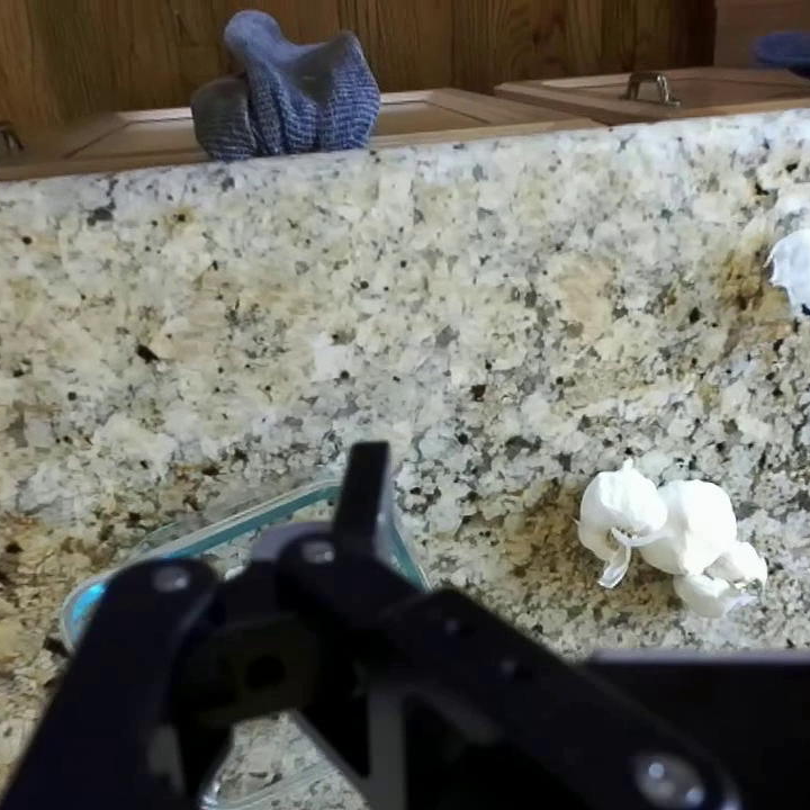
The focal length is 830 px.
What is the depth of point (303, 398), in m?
0.427
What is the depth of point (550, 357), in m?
0.449
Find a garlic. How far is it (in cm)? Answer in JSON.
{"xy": [691, 529], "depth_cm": 46.7}
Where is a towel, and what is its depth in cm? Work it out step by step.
Position in the image: (288, 89)
Edges: (199, 89), (372, 73)
Size in the image = sqrt((372 - 199)^2 + (89 - 73)^2) = 174 px
Real size ≈ 11.0 cm
Depth = focal length * real size / size in the image = 830 * 11.0 / 174 = 52.5 cm
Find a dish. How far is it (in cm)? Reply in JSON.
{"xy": [223, 538], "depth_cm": 38.0}
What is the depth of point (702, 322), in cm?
46.0
